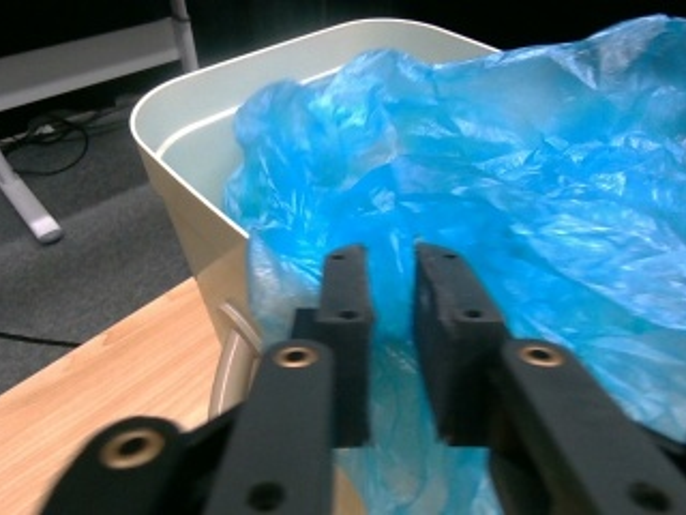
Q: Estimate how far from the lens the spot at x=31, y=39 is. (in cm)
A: 159.2 cm
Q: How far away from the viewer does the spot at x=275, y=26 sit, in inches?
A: 90.0 in
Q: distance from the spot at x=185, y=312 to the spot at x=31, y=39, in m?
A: 1.650 m
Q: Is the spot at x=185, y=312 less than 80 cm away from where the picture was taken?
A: yes
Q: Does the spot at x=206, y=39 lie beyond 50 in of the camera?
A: yes
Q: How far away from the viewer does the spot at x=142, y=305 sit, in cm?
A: 125.2 cm
